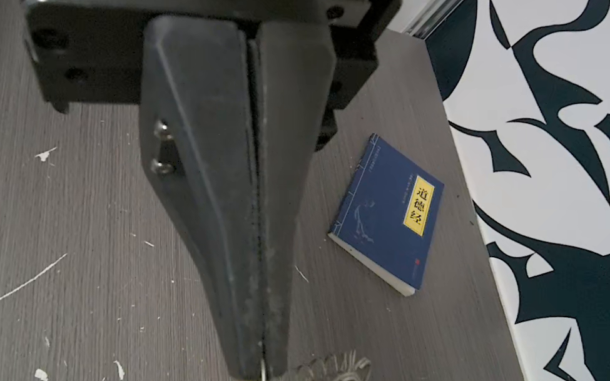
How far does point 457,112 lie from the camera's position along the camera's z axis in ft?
2.57

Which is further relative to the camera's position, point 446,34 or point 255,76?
point 446,34

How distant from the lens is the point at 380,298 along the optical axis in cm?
52.4

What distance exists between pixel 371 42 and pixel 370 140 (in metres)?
0.49

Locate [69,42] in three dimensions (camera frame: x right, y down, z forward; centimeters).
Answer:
(-5.4, -3.2, 9.4)

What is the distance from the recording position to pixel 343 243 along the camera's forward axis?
519mm

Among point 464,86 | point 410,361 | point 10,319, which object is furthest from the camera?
point 464,86

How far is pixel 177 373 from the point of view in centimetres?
37.0

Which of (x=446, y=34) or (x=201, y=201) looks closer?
(x=201, y=201)

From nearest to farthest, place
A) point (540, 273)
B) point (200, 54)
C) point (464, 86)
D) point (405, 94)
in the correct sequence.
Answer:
point (200, 54) → point (540, 273) → point (405, 94) → point (464, 86)

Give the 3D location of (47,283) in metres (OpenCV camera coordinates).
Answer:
(-0.226, 0.076, 0.347)

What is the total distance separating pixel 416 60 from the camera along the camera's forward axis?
791mm

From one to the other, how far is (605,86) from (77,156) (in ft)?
2.14

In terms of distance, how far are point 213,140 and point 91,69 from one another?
46 millimetres

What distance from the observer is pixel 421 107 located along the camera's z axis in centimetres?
73.7

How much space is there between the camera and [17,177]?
37.0 cm

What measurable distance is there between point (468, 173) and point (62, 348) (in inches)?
25.67

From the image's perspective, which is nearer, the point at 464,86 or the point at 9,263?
the point at 9,263

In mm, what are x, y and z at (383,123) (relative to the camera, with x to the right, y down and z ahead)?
(116, -94, 666)

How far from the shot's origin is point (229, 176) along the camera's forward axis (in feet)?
0.31

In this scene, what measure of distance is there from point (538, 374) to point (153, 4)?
69.2cm

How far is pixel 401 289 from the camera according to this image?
537mm

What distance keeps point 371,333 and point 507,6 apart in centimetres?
55.2
